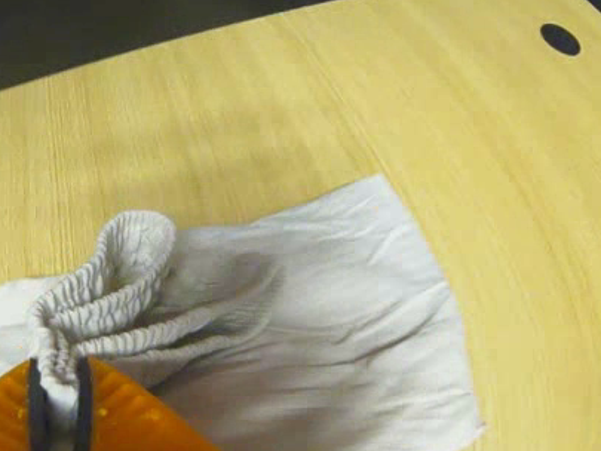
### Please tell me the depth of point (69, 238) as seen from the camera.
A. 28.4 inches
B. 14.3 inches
B

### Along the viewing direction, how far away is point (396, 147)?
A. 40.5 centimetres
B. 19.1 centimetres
A

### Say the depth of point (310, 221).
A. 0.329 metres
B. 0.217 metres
A

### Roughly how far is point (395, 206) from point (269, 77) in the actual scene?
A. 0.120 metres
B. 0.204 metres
B

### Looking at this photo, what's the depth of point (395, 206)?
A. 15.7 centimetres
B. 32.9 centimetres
B

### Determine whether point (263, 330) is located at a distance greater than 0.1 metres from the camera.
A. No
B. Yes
B

